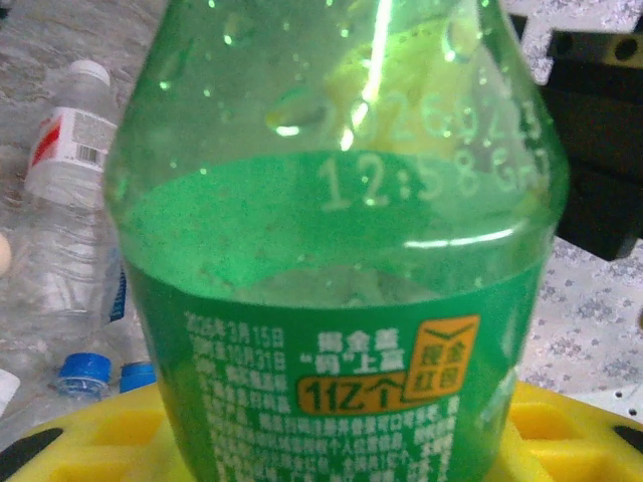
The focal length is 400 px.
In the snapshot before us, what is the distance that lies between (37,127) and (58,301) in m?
0.15

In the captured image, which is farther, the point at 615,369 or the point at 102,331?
the point at 615,369

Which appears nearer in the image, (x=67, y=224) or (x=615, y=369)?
(x=67, y=224)

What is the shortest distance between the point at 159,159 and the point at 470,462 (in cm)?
5.4

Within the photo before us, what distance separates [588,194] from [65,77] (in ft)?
1.33

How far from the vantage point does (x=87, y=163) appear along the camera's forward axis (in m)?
0.28

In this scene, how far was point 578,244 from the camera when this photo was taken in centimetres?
13.1

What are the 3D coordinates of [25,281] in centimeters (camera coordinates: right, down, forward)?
(-21.7, 2.9, 28.1)

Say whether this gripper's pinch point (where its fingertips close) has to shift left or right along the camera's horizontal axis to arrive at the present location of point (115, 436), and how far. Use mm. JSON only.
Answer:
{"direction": "left", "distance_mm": 39}

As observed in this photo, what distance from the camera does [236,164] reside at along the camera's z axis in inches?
1.61

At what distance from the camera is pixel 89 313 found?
1.013 ft

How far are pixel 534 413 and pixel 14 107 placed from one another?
405mm

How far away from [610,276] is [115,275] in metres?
0.68

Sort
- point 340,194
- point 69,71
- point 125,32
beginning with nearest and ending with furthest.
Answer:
1. point 340,194
2. point 69,71
3. point 125,32

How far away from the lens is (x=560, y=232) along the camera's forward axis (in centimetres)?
13.6

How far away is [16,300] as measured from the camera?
0.896ft

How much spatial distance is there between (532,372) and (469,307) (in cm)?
80.3

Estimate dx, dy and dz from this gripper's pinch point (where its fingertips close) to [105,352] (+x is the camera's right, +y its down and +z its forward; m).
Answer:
(-0.175, 0.053, 0.215)

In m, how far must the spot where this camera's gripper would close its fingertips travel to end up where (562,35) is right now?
0.14

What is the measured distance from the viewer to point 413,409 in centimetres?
4.2

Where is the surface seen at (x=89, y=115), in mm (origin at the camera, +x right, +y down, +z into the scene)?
(-181, -96, 299)

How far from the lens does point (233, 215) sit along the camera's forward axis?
0.133 ft

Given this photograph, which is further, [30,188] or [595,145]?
[30,188]

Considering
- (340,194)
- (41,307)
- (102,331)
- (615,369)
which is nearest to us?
(340,194)

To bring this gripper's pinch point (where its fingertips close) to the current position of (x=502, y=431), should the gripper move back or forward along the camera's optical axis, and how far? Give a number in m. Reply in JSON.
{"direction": "back", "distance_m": 0.034}

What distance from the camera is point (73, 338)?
294mm

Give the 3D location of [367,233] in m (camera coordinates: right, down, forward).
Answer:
(0.004, -0.001, 0.039)
